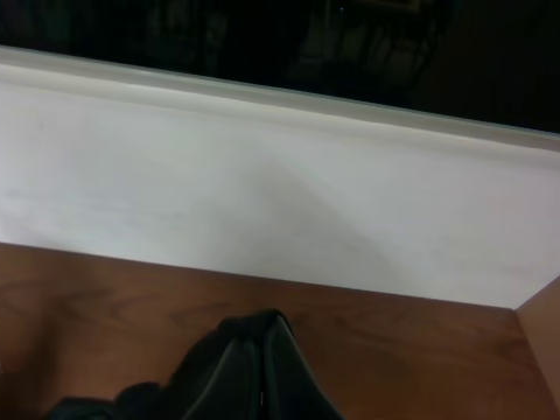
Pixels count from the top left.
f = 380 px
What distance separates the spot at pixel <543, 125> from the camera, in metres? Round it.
0.57 m
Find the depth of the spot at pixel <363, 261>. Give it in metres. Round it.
0.71 m
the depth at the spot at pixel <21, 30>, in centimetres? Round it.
46 cm
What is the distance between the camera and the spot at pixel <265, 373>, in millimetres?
66 mm
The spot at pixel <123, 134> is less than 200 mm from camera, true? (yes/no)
no
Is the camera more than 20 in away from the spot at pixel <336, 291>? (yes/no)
yes
